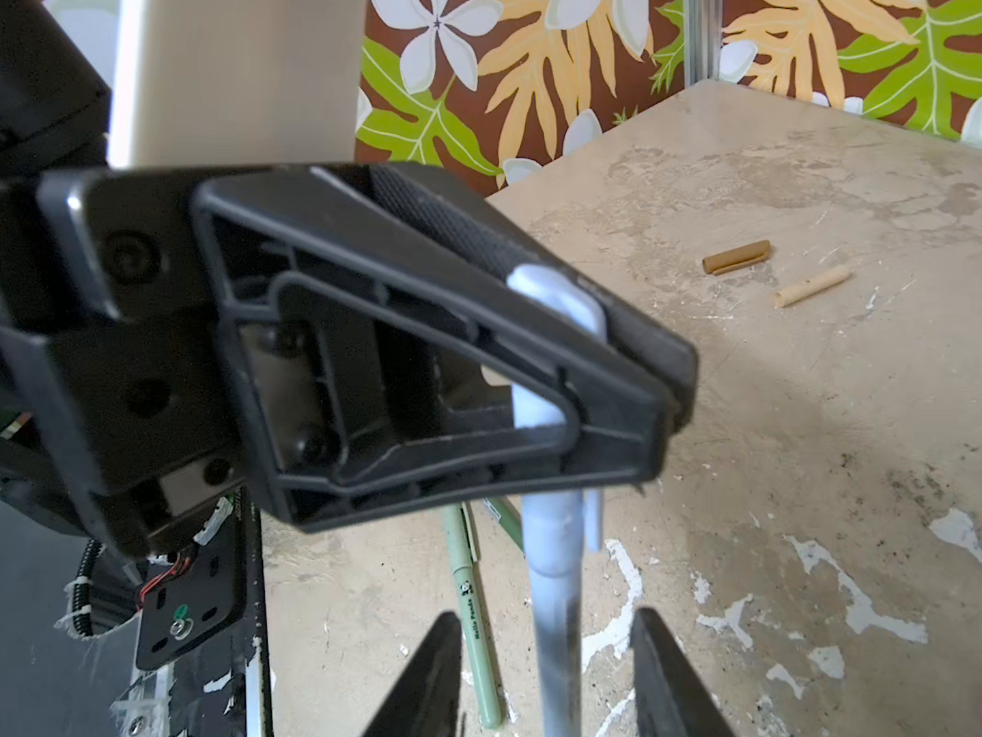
Side offset from my fingertips to the brown cap at [735, 256]?
[a] 6.9 in to the left
[b] 6.9 in to the right
b
What depth does the camera see the light blue pen at?
[a] 3.8 in
[b] 2.1 in
a
I need to point straight at the light blue cap at [556, 300]. How much left/right, how much up/down?
[a] 0.1 in to the right, 2.5 in up
[b] 0.1 in to the right, 2.5 in down
a
How far in front of the end effector tip, along its axis, is the light blue cap at [556, 300]?
0.4 in
Vertical misalignment, gripper frame, to the light blue pen: how much and which way?
0.1 in up
